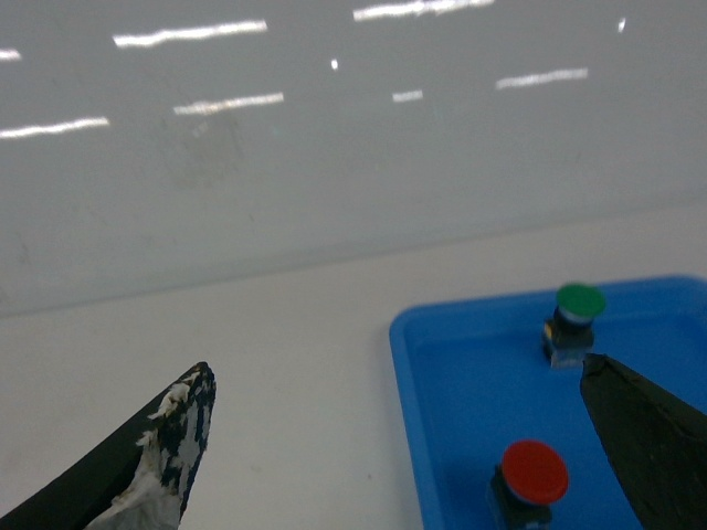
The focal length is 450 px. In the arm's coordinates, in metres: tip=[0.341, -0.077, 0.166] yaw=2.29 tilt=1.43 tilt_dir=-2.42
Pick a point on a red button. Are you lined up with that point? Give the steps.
Red button: pixel (535, 473)
Going straight down, the gripper lands: below the image
Offset right in the image ≈ 0.080 m
Offset up in the image ≈ 0.064 m
Image right, in the arm's axes = (cos(yaw), sin(yaw)) = (cos(2.29), sin(2.29)) = (-0.659, 0.752)
Image up, in the arm's axes = (-sin(yaw), cos(yaw)) = (-0.752, -0.659)
Move = offset right × image right + offset up × image up = 0.080 × (-0.659, 0.752) + 0.064 × (-0.752, -0.659) = (-0.101, 0.018) m
Goal = tip + move = (0.341, -0.077) + (-0.101, 0.018) = (0.240, -0.059) m
Distance to move = √((-0.101)² + 0.018²) = 0.103 m
Lined up (within 0.02 m)? 0.103 ≥ 0.02, so no
